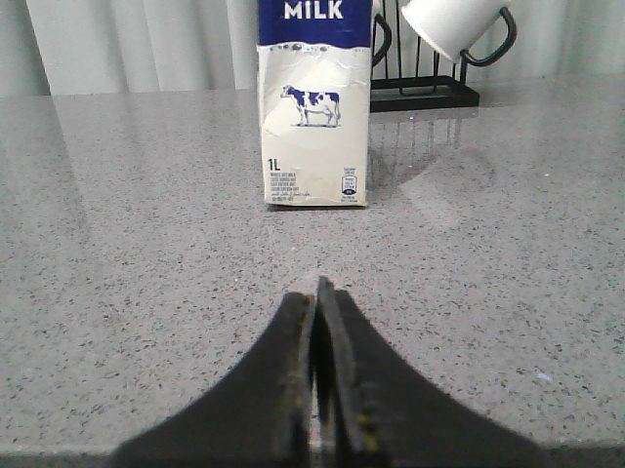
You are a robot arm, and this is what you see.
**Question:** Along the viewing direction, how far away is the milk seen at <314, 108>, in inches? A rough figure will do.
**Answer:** Around 12 inches

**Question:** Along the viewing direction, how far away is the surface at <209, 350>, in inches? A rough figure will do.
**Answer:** Around 9 inches

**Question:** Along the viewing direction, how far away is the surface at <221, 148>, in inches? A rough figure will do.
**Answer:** Around 19 inches

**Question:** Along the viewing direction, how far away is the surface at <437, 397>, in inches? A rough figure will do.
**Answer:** Around 3 inches

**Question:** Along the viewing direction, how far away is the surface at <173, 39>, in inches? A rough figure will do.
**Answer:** Around 28 inches

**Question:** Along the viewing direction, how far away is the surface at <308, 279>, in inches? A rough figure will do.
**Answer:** Around 11 inches

